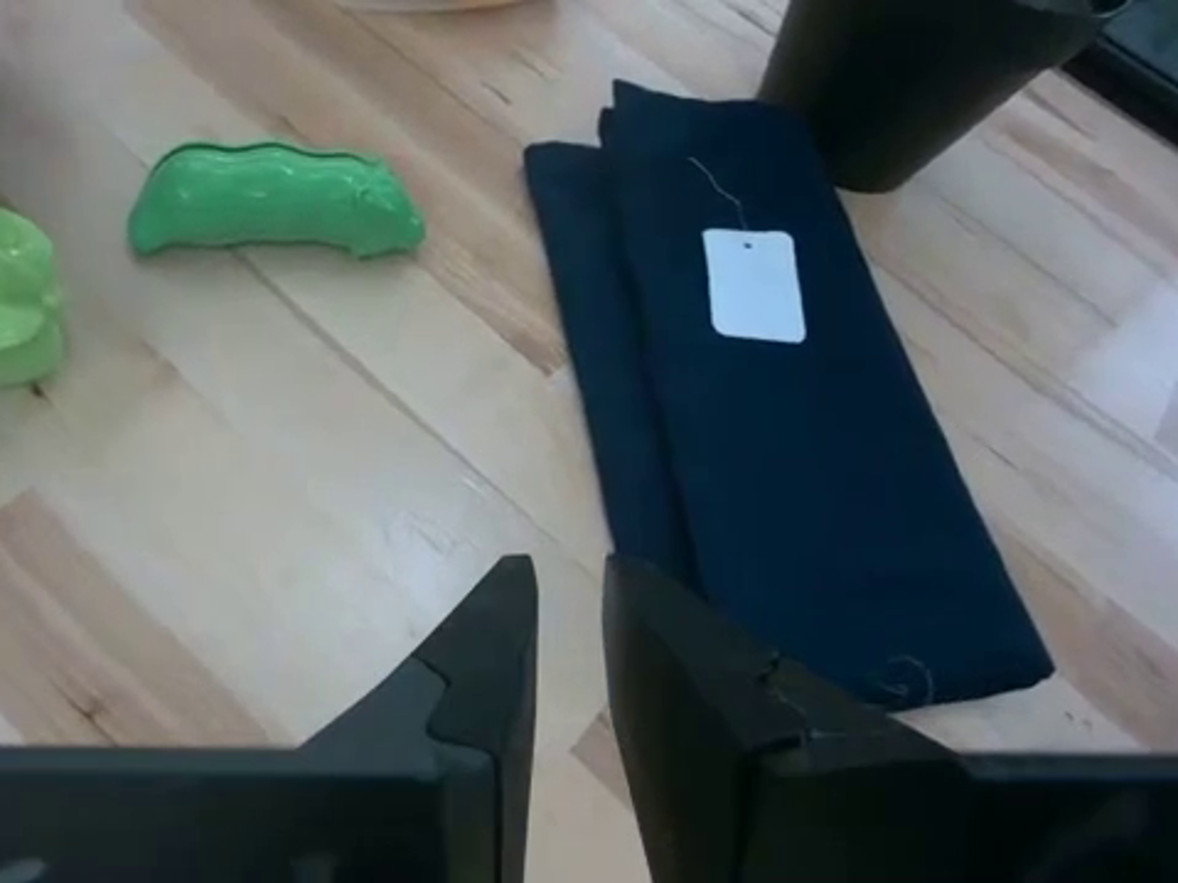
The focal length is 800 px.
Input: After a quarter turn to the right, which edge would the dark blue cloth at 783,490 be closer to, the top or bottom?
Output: bottom
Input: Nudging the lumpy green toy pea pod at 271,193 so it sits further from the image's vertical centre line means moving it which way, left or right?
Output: left
